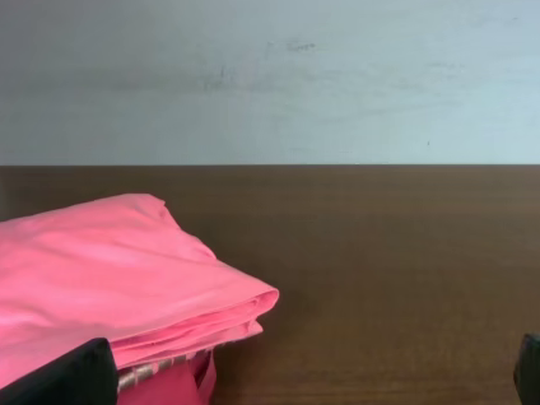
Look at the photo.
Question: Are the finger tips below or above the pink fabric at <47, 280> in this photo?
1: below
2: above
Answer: 1

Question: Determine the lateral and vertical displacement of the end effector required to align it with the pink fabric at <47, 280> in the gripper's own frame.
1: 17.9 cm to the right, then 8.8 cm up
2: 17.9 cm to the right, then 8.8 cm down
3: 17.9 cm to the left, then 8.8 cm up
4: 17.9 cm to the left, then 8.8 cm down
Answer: 4

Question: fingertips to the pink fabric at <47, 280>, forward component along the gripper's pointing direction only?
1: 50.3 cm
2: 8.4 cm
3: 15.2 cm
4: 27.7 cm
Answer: 3

